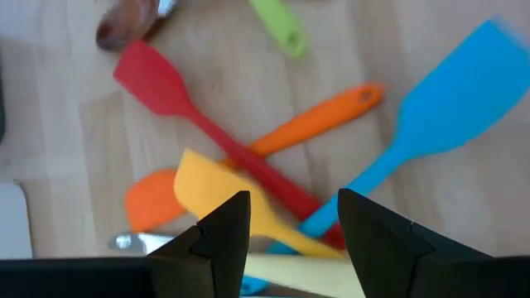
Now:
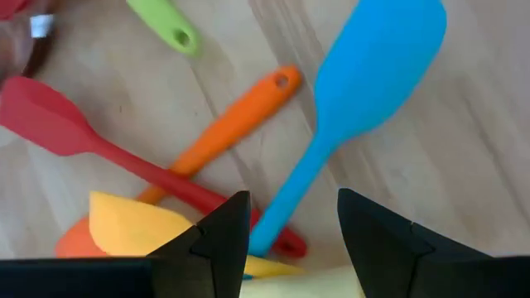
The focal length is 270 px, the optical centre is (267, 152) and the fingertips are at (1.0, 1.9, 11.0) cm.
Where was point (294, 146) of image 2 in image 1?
[361, 154]
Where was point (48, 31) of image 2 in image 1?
[169, 9]
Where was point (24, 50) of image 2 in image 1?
[146, 20]
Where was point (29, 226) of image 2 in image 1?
[107, 168]
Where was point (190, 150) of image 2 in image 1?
[268, 135]
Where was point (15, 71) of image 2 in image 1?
[135, 35]
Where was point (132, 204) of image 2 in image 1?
[217, 167]
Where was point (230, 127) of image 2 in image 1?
[309, 124]
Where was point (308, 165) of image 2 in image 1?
[374, 173]
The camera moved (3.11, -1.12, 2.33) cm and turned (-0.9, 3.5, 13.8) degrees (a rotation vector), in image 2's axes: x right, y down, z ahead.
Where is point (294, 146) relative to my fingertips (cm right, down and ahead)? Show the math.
In image 1: (361, 154)
Lens distortion: small
With the camera's turn undone = (361, 154) rotated by (0.9, -3.5, -13.8) degrees = (340, 130)
Shift in x = 340 − 294 = 46 px
Pixels from centre = 340 − 267 = 73 px
Depth = (focal length × move right − pixels from centre × move ahead) ÷ shift = (270 × 3.11 − 73 × 2.33) ÷ 46 = (839.7 − 170.09) ÷ 46 = 669.61 ÷ 46 = 14.6 cm
Right of the camera = (x − centre x) × depth ÷ focal length = (294 − 267) × 14.6 ÷ 270 = 1.5 cm
Down from the camera = (y − centre y) × depth ÷ focal length = (146 − 152) × 14.6 ÷ 270 = -0.3 cm
From the fingertips = (right, down, depth) − fingertips = (1.5, -0.3, 14.6) − (1.0, 1.9, 11.0) = (0.5, -2.2, 3.6) cm
Between the fingers? no
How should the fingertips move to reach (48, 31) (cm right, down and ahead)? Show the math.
In image 1: (169, 9)
Lens distortion: small
With the camera's turn undone = (169, 9) rotated by (0.9, -3.5, -13.8) degrees = (116, 30)
Shift in x = 116 − 48 = 68 px
Pixels from centre = 116 − 267 = -151 px
Depth = (focal length × move right − pixels from centre × move ahead) ÷ shift = (270 × 3.11 − (-151) × 2.33) ÷ 68 = (839.7 − (-351.83)) ÷ 68 = 1191.53 ÷ 68 = 17.5 cm
Right of the camera ≈ -14.4 cm
Down from the camera ≈ -7.9 cm
From the fingertips = (right, down, depth) − fingertips = (-14.4, -7.9, 17.5) − (1.0, 1.9, 11.0) = (-15.4, -9.8, 6.5) cm
Between the fingers? no
